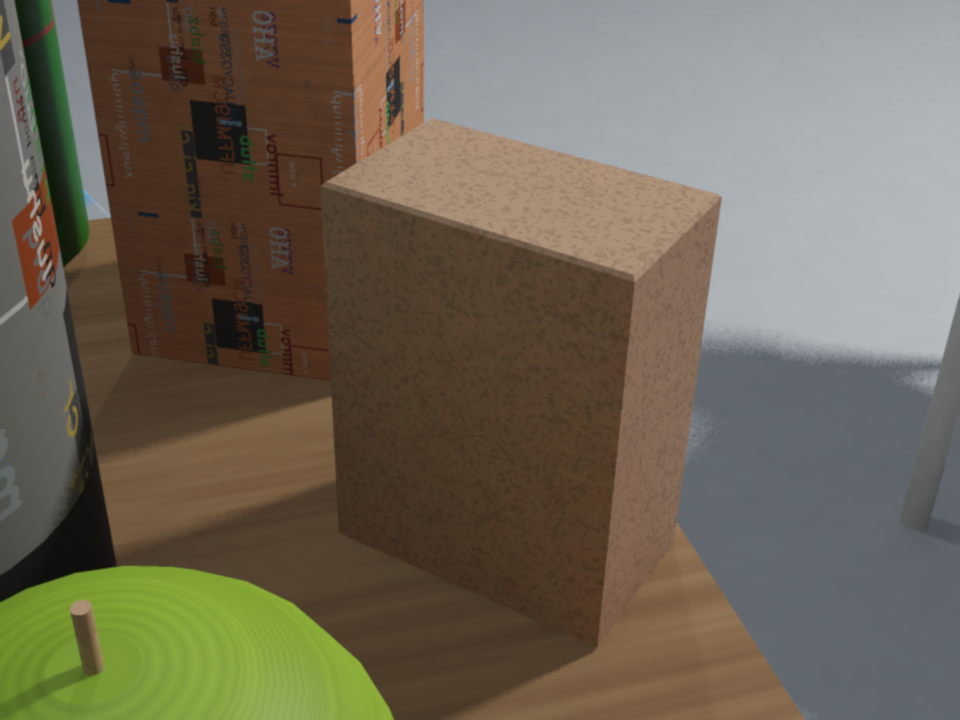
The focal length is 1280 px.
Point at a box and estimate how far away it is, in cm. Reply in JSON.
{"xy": [514, 366], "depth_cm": 23.5}
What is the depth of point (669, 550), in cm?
28.5
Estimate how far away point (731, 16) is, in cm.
256.4
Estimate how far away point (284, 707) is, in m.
0.16
